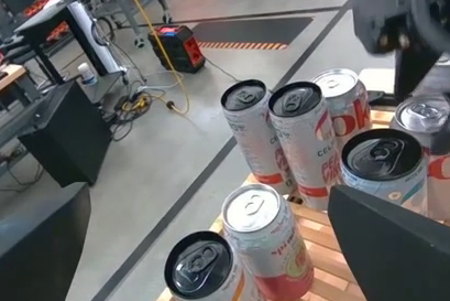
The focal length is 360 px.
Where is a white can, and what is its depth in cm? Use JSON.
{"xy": [300, 117], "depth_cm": 33.9}
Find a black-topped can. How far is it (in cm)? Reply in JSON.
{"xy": [384, 160], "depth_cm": 25.8}
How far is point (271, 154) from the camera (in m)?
0.424
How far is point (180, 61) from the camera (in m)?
3.178
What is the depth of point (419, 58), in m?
0.321
